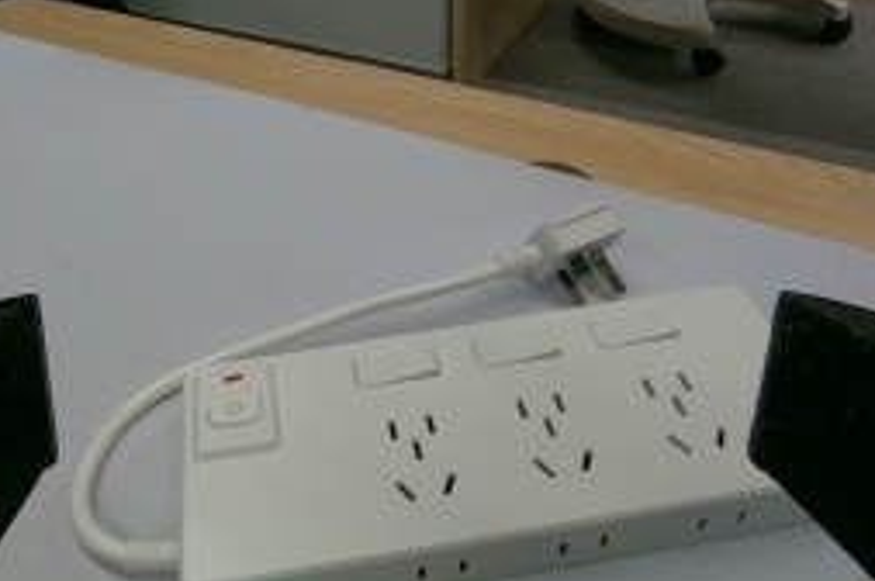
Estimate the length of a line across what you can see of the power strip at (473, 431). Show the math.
Real span ≈ 8.7 cm
Opposite edges: (456, 325), (496, 574)
Span in the image = sqrt((496 - 456)^2 + (574 - 325)^2) = 252 px
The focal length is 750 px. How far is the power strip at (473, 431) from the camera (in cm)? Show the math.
Depth = focal length * real span / span in the image = 750 * 8.7 / 252 = 25.9 cm
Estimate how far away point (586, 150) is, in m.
0.438
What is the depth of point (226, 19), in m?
1.788
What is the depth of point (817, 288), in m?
0.313
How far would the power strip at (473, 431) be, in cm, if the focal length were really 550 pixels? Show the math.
Depth = focal length * real span / span in the image = 550 * 8.7 / 252 = 19.0 cm
